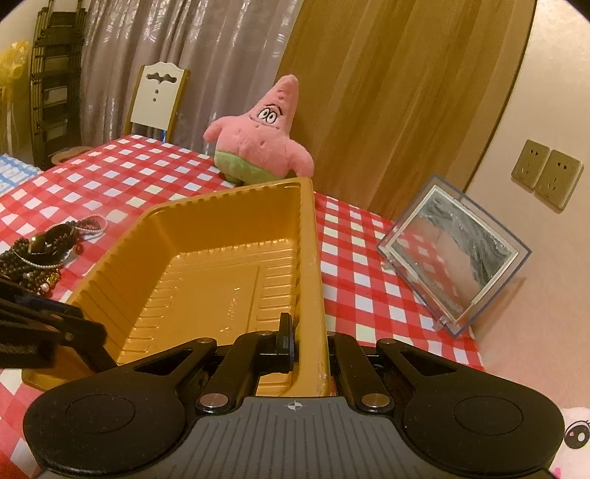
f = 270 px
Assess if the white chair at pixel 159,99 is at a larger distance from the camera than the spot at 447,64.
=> yes
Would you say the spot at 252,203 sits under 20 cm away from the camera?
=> no
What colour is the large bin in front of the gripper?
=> Yellow-orange
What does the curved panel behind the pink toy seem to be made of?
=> Wood
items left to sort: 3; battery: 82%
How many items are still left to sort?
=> 3 items
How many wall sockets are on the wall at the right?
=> Two
